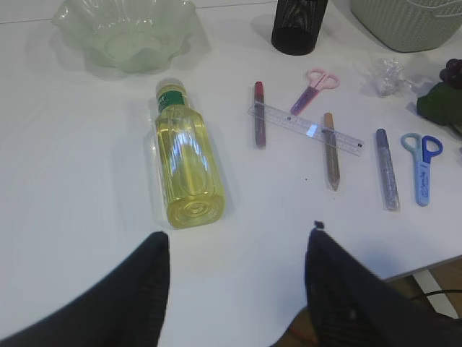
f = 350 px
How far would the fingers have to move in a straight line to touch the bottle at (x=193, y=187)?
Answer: Close to 9.6 inches.
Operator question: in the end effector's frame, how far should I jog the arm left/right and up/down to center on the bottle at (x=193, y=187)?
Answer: The gripper should go 1.7 inches to the left and 3.2 inches down.
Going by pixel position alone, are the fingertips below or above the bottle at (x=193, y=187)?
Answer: The fingertips appear below the bottle at (x=193, y=187) in the picture.
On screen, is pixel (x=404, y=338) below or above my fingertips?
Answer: In the camera image, pixel (x=404, y=338) is below the fingertips.
